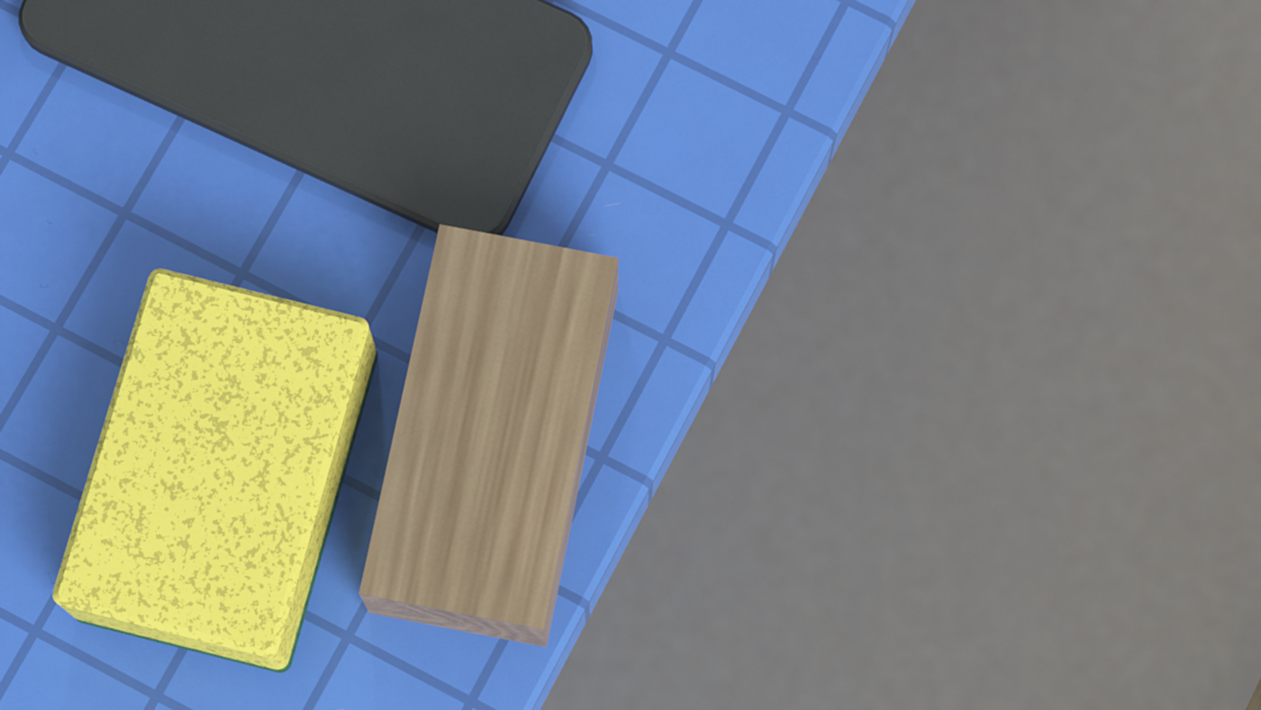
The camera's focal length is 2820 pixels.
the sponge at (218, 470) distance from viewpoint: 76.6 centimetres.
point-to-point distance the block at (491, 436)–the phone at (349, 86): 12.1 centimetres.
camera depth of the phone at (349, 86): 82.2 centimetres.
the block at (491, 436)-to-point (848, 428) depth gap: 96.9 centimetres.
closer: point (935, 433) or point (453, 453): Point (453, 453).
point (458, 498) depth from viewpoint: 76.6 centimetres.
